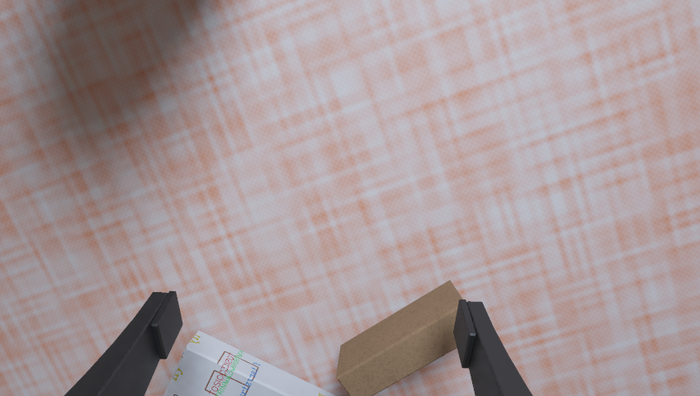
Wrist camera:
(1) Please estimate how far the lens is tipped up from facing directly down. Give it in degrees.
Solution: about 12°
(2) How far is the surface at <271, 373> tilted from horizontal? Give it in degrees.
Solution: about 90°
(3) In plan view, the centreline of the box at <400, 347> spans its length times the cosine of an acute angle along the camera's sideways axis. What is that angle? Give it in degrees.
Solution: about 35°
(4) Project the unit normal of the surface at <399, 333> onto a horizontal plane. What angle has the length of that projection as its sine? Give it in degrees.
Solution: about 90°
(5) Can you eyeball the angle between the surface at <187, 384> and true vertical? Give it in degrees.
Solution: about 90°
